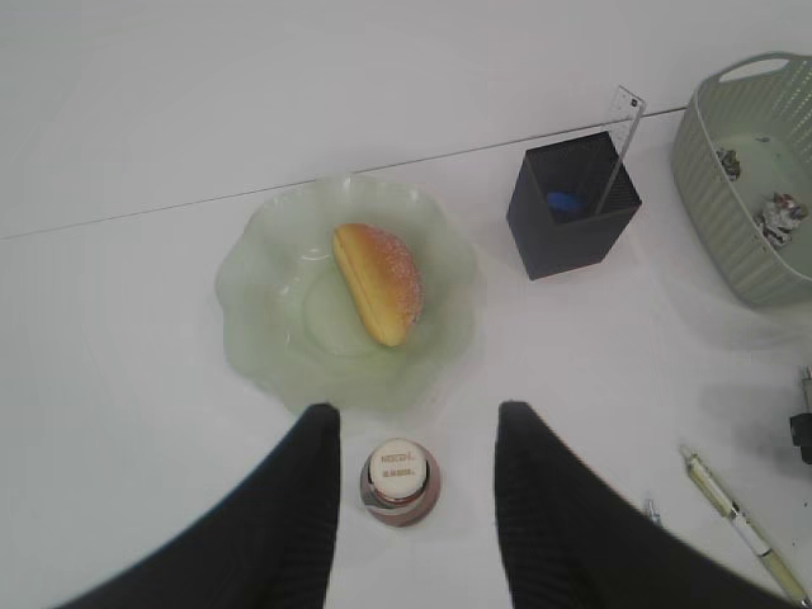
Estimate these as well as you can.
the bread real width ... 6 cm
the plate vs the bottle closest ... the bottle
length of the bread ... 10 cm
dist the basket at (730,190) to the bread at (377,283) ... 29 cm
Distance (the pen holder at (571,204), the bottle at (400,480)) ... 31 cm
